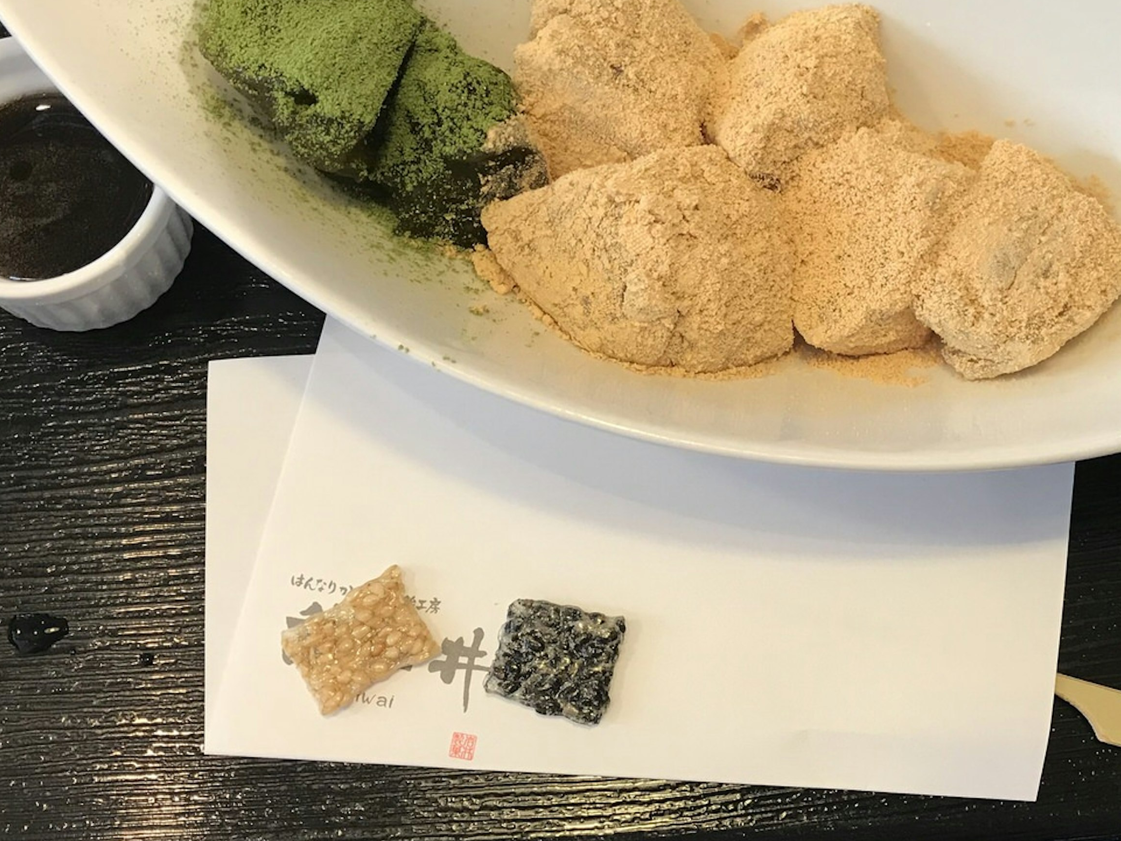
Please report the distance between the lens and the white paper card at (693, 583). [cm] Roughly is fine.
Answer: 28 cm, roughly.
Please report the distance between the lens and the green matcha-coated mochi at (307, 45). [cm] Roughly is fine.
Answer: 25 cm, roughly.
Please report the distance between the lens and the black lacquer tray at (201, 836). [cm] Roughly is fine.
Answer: 27 cm, roughly.
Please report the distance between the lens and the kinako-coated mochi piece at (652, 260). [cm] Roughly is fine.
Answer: 26 cm, roughly.
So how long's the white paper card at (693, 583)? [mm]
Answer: Around 180 mm long.
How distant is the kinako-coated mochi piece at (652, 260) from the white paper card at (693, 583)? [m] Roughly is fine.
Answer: ~0.08 m
